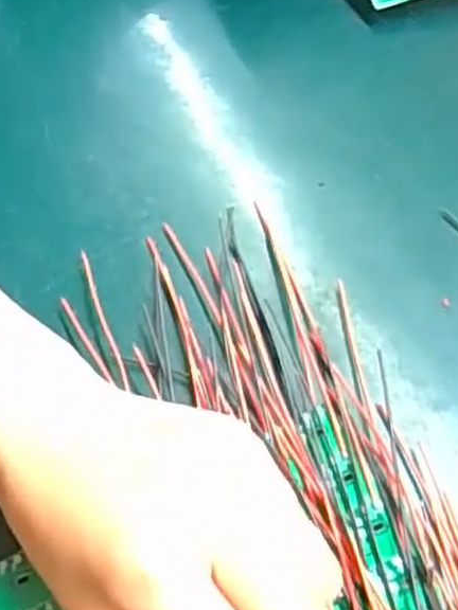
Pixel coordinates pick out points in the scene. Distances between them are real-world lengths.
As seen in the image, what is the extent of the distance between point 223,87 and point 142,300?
139mm

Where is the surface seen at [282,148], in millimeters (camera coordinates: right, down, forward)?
(26, -78, 383)

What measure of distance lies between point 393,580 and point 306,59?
0.890 feet

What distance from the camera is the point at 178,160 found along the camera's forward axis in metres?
0.384

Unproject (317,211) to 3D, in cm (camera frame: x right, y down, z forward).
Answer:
(4.2, -4.5, 36.6)

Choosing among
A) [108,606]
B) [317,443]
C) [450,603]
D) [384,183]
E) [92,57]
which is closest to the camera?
[108,606]

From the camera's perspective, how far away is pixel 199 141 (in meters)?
0.389

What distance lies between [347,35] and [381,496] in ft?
0.860

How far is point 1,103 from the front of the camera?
41.2cm

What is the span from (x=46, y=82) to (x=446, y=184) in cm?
22.3

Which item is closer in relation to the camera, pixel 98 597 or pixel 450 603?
pixel 98 597

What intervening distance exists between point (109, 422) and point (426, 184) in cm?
21.0

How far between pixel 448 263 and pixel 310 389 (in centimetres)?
9.1

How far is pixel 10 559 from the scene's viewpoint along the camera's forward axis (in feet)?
0.919

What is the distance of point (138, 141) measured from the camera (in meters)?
0.393

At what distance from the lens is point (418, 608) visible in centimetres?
26.9

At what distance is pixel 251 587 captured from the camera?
0.694 ft

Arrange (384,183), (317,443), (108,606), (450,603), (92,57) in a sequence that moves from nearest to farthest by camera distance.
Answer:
(108,606) → (450,603) → (317,443) → (384,183) → (92,57)

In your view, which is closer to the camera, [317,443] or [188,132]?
[317,443]

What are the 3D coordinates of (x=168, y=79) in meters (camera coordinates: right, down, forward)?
(-0.033, -0.123, 0.414)

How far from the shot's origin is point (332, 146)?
0.383 metres

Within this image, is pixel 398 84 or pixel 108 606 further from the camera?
pixel 398 84

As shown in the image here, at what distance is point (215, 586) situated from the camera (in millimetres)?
209
